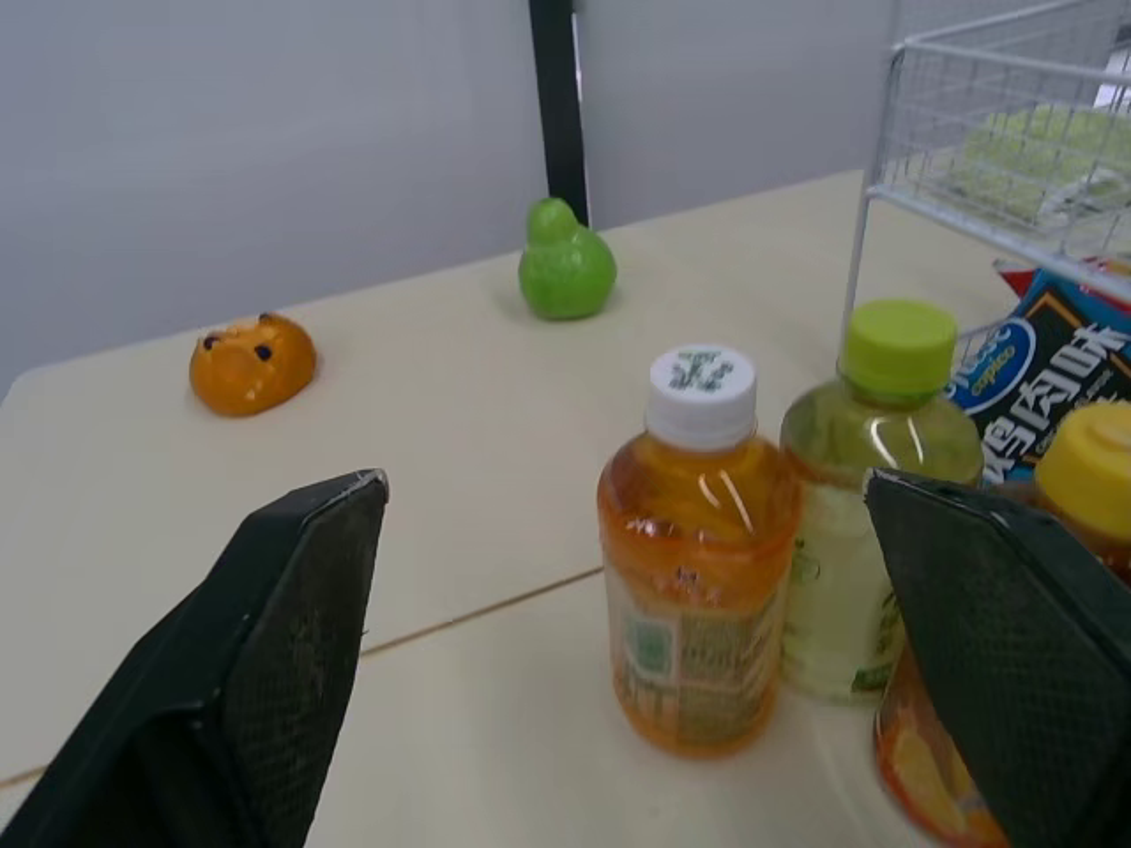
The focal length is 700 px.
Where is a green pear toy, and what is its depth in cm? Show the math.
Position in the image: (568, 269)
Endpoints: (568, 205), (568, 318)
Apparent span = 318 - 205 = 113 px
Actual span ≈ 8.3 cm
Distance from the camera = focal length · actual span / apparent span = 700 · 8.3 / 113 = 51.4 cm
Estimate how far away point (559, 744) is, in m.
0.267
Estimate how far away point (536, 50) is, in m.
0.694
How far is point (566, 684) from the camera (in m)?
0.288
